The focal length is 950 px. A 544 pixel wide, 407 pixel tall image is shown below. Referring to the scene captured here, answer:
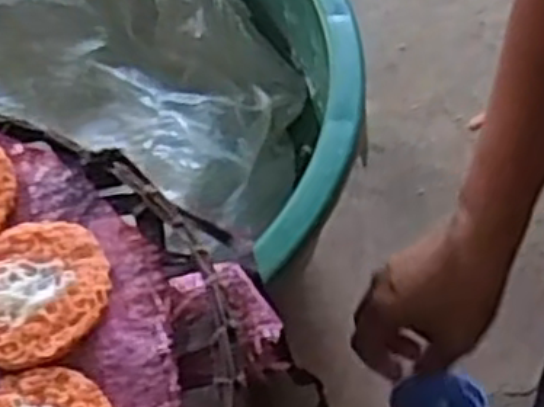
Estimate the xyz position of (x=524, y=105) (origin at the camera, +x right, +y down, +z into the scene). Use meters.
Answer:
(0.127, -0.050, 0.475)

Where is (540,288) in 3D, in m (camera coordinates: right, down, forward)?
(0.204, 0.064, 0.705)

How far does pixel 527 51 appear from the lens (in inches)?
17.77

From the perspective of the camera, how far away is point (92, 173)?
0.53 m

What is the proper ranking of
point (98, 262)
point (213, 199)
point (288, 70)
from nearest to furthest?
point (98, 262)
point (213, 199)
point (288, 70)

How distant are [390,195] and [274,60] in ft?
0.48

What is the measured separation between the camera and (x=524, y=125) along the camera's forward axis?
1.579ft

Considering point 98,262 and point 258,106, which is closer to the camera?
point 98,262

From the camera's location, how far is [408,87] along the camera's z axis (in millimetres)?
841

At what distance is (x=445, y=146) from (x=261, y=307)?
351 millimetres

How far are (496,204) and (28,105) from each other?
14.74 inches

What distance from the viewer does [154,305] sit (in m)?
0.49

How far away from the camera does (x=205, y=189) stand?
2.168ft

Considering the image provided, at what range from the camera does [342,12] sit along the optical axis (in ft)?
2.06

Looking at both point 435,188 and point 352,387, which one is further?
point 435,188

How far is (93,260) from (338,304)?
0.27 meters

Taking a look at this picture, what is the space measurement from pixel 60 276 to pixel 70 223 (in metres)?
0.03

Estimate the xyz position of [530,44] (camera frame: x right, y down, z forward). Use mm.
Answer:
(123, -76, 449)

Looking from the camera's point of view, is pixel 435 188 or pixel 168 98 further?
pixel 435 188

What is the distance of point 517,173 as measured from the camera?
0.50 m

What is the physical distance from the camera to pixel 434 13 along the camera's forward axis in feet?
2.90

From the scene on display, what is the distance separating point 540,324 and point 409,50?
29.5 cm

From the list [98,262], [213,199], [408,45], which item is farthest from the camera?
[408,45]
